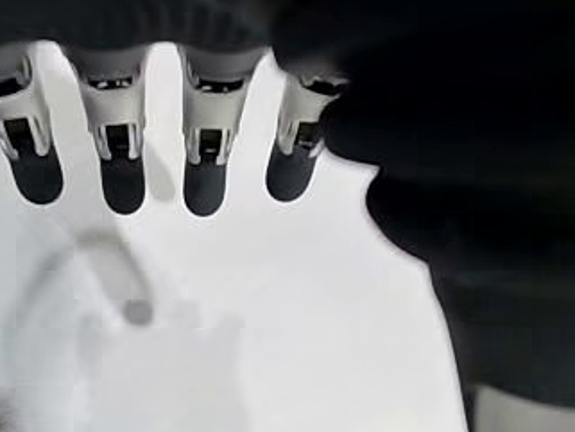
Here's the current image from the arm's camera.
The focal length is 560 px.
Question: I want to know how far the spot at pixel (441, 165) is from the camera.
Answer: 6.3 centimetres from the camera.

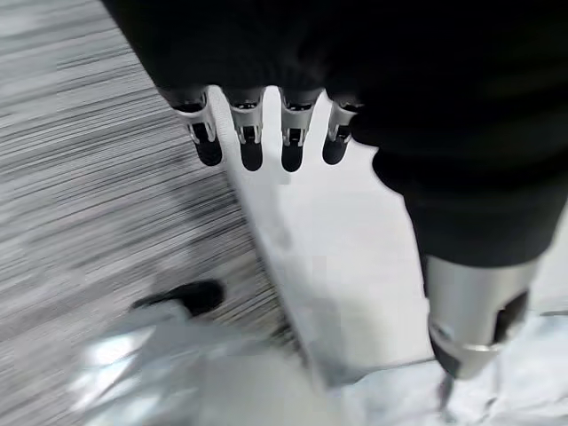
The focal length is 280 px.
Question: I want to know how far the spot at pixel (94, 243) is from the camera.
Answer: 51.7 centimetres from the camera.

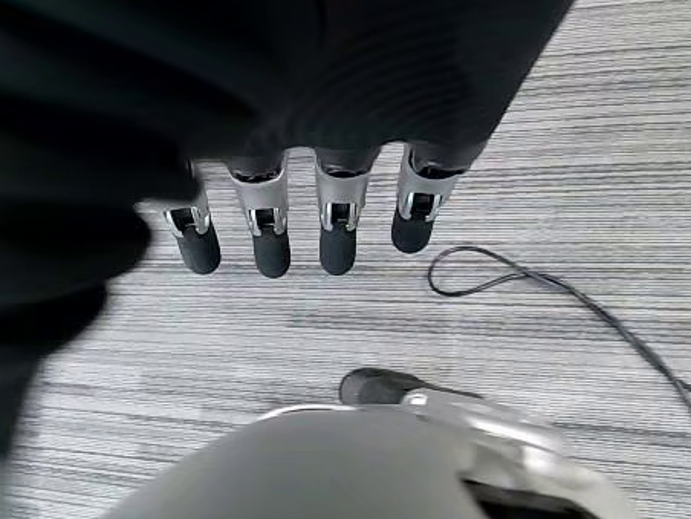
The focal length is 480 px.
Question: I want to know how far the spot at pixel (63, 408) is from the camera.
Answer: 69.6 centimetres from the camera.

